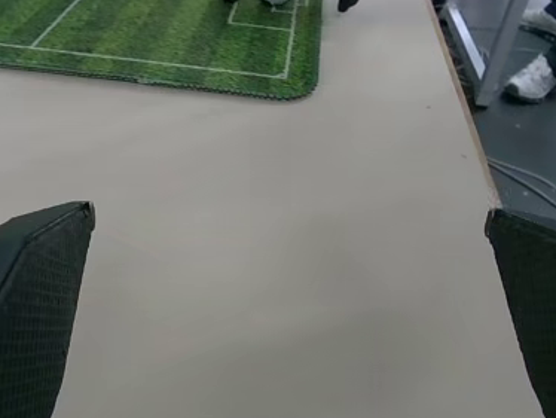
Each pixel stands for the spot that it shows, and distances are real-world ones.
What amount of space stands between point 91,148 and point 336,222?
8.3cm

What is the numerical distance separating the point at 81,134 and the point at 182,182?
42mm

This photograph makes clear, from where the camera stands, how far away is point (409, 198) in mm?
185

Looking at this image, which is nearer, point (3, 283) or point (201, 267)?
point (3, 283)

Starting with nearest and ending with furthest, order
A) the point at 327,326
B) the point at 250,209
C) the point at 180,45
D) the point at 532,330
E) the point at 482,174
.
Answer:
the point at 532,330
the point at 327,326
the point at 250,209
the point at 482,174
the point at 180,45

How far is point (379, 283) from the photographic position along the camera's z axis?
0.156 m

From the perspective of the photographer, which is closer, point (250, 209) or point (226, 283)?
point (226, 283)

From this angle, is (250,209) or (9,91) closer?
(250,209)

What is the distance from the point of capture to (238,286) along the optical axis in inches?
5.89

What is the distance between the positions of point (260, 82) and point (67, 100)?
72 millimetres

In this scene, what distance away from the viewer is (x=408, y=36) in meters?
0.277

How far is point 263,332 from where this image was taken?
0.460 feet

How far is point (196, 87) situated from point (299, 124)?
0.139ft

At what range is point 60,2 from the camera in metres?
0.269

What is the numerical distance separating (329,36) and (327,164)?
98 mm

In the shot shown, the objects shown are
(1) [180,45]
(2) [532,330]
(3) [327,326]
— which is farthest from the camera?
(1) [180,45]

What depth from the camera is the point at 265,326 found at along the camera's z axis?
14.1 centimetres

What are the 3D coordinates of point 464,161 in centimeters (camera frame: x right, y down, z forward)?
(6.4, -1.6, 20.4)

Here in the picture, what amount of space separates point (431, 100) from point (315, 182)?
0.075 m

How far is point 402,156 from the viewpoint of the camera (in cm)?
20.1

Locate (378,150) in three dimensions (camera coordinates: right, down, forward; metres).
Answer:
(0.034, -0.020, 0.203)

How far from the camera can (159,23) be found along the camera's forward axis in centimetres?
26.0

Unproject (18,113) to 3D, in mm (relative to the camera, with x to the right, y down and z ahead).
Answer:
(-91, -33, 199)
